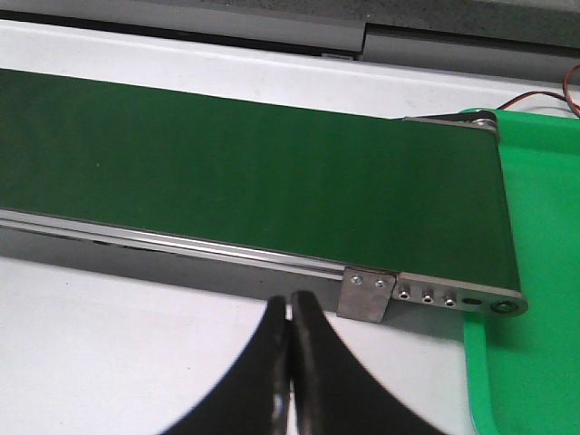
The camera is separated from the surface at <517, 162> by 17.3 inches.
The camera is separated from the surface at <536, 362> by 12.5 inches.
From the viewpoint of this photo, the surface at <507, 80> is 20.5 inches away.
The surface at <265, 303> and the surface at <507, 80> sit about 15.3 inches from each other.
